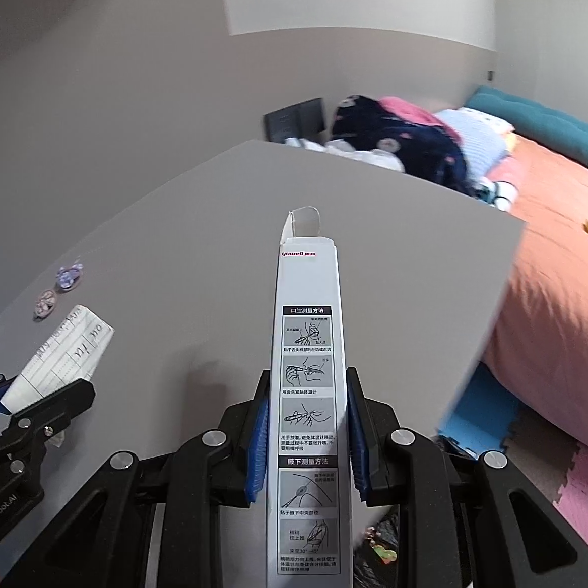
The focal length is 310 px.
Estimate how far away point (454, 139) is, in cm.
52.0
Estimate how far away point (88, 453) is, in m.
0.171
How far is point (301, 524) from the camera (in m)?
0.075
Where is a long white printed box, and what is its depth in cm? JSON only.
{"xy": [310, 553], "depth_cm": 6.9}
